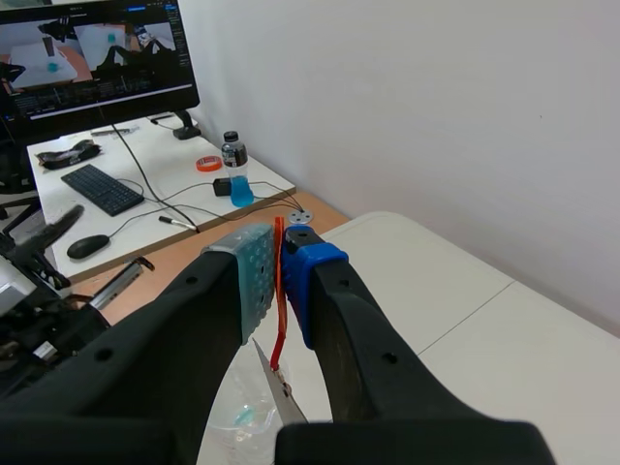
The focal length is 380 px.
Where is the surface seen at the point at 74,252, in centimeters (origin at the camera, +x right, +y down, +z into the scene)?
(-63.2, 5.8, 98.3)

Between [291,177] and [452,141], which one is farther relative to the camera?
[291,177]

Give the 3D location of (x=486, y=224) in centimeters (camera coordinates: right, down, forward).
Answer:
(32.8, -1.2, 72.1)

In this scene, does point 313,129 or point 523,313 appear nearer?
point 523,313

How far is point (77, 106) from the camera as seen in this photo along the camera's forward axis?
1244mm

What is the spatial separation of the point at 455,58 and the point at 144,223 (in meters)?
0.922

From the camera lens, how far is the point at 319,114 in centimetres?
100.9

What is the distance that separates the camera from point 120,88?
128.8 centimetres

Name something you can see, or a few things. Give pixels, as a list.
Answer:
- handle [280, 291]

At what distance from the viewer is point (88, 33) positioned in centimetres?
117.1

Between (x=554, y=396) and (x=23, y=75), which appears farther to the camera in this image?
(x=23, y=75)

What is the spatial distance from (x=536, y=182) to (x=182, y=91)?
123.9cm

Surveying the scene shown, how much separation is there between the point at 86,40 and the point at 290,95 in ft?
2.259

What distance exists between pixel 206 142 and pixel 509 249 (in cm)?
126.6

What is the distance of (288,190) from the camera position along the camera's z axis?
48.45 inches

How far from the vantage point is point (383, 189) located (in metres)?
0.927

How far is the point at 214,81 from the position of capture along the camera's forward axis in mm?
1463

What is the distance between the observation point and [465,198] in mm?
738
